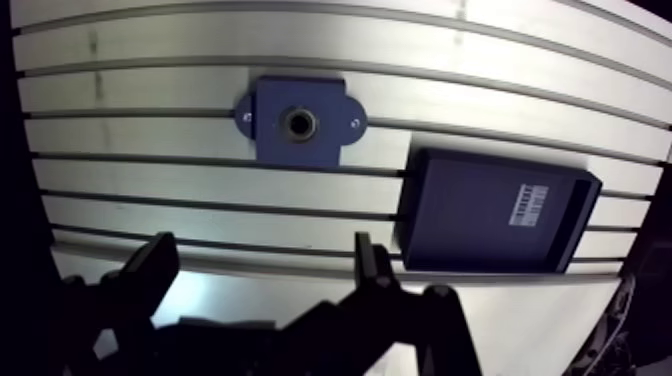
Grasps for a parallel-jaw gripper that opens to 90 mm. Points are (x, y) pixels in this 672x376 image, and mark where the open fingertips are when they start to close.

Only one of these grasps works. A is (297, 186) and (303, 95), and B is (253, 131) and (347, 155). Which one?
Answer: B

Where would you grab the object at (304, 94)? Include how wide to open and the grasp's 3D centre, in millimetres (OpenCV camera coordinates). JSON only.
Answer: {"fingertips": [[252, 104], [351, 83]], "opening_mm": 90, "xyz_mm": [-27, -92, 326]}

